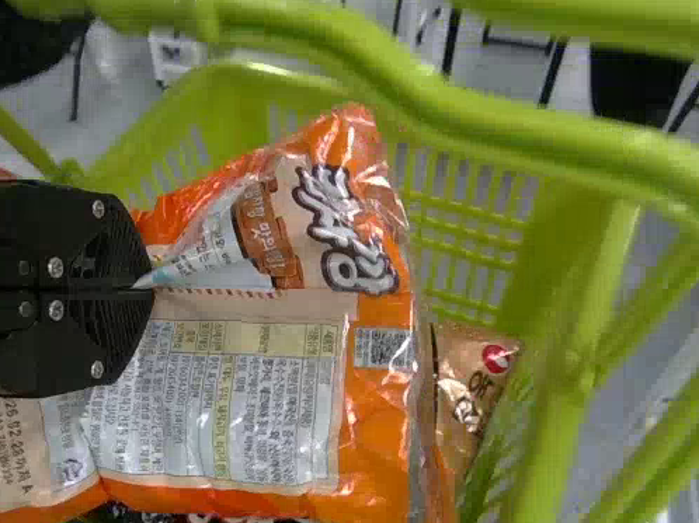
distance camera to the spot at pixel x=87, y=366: 5.4 in
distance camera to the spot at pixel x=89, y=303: 5.4 in
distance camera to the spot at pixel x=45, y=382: 4.8 in
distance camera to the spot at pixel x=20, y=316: 4.5 in
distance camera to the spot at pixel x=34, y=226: 4.7 in
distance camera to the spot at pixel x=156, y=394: 6.0 in
